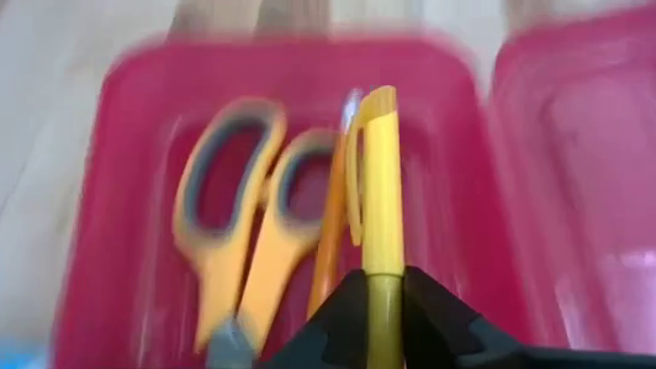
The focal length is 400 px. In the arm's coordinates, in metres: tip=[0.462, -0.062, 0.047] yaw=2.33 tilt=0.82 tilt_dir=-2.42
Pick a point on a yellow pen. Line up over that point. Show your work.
Yellow pen: pixel (381, 182)
Going straight down, the gripper lands at: (368, 287)
Offset right in the image ≈ 0.003 m
Offset up in the image ≈ 0.023 m
Image right, in the arm's axes = (cos(yaw), sin(yaw)) = (cos(2.33), sin(2.33)) = (-0.688, 0.725)
Image up, in the arm's axes = (-sin(yaw), cos(yaw)) = (-0.725, -0.688)
Move = offset right × image right + offset up × image up = 0.003 × (-0.688, 0.725) + 0.023 × (-0.725, -0.688) = (-0.019, -0.014) m
Goal = tip + move = (0.462, -0.062) + (-0.019, -0.014) = (0.443, -0.076) m
Length of the move = √((-0.019)² + (-0.014)²) = 0.024 m
Lined up before moving (within 0.02 m)? 0.024 ≥ 0.02, so no
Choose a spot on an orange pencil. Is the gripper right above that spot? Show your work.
Orange pencil: pixel (331, 231)
Going straight down, the gripper lands at: (368, 287)
Offset right in the image ≈ -0.008 m
Offset up in the image ≈ 0.027 m
Image right, in the arm's axes = (cos(yaw), sin(yaw)) = (cos(2.33), sin(2.33)) = (-0.688, 0.725)
Image up, in the arm's axes = (-sin(yaw), cos(yaw)) = (-0.725, -0.688)
Move = offset right × image right + offset up × image up = -0.008 × (-0.688, 0.725) + 0.027 × (-0.725, -0.688) = (-0.014, -0.024) m
Goal = tip + move = (0.462, -0.062) + (-0.014, -0.024) = (0.448, -0.086) m
Length of the move = √((-0.014)² + (-0.024)²) = 0.028 m
Lined up (within 0.02 m)? 0.028 ≥ 0.02, so no
